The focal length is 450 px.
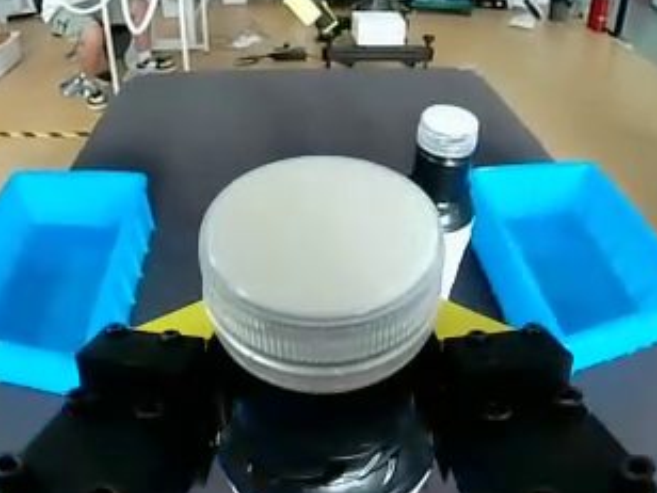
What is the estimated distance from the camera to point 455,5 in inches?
137.54

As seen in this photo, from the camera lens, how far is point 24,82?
7.689ft

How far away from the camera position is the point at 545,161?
593 mm

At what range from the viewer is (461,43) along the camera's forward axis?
2.943m

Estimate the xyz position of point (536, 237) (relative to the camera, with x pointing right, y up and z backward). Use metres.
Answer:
(0.232, 0.001, -0.473)

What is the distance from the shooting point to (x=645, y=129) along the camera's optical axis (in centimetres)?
215.0

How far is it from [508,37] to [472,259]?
3.357 m

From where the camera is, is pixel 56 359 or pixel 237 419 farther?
pixel 56 359

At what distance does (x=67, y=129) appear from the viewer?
1978 mm

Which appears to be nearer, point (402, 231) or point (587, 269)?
point (402, 231)

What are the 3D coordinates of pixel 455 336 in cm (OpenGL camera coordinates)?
(2.7, -2.1, -9.7)

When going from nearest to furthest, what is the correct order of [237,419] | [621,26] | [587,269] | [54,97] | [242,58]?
[237,419] → [587,269] → [54,97] → [242,58] → [621,26]

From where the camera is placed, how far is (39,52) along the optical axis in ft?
8.809

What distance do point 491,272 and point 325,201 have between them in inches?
15.18

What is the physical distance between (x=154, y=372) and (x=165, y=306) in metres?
0.347

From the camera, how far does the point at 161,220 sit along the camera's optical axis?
0.483m

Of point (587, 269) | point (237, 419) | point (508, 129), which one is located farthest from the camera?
point (508, 129)

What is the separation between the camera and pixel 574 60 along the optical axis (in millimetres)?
2816

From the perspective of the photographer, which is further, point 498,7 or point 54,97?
point 498,7

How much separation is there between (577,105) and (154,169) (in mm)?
2571

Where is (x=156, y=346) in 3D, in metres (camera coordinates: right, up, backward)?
(-0.035, -0.022, -0.087)

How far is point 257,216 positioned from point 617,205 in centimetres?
47.3

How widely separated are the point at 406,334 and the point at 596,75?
3397 millimetres
